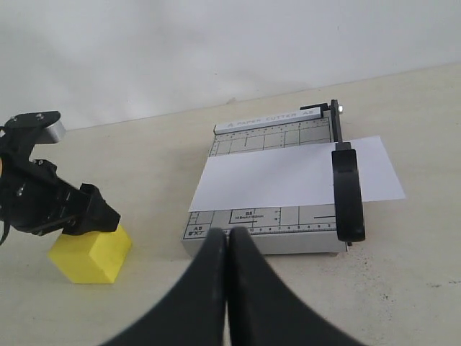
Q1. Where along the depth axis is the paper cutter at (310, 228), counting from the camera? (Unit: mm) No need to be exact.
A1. 361

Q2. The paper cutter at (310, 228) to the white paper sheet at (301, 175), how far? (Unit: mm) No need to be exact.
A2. 81

